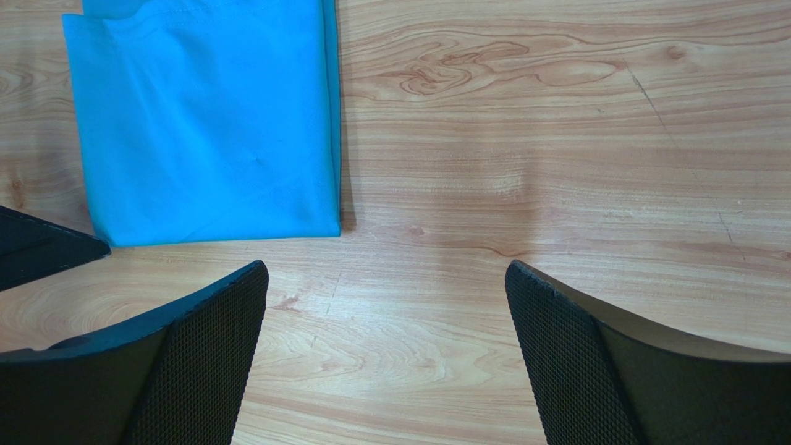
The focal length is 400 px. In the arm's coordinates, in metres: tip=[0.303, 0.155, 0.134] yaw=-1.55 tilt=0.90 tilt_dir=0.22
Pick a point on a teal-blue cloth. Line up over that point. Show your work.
Teal-blue cloth: at (207, 82)
Going straight down, the gripper lands at: (436, 245)
Gap right in the picture: about -0.166 m
Gap up in the picture: about 0.119 m
Picture right, in the arm's axes = (cos(yaw), sin(yaw)) = (cos(-1.55), sin(-1.55)) = (0.021, -1.000)
Picture up, in the arm's axes = (-sin(yaw), cos(yaw)) = (1.000, 0.021)
Move = gap right * picture right + gap up * picture up = -0.166 * (0.021, -1.000) + 0.119 * (1.000, 0.021) = (0.116, 0.168) m
Target = tip + move = (0.303, 0.155) + (0.116, 0.168) = (0.419, 0.323) m
Length of the move = sqrt(0.116^2 + 0.168^2) = 0.204 m
Already lined up (within 0.02 m)? 0.204 >= 0.02, so no
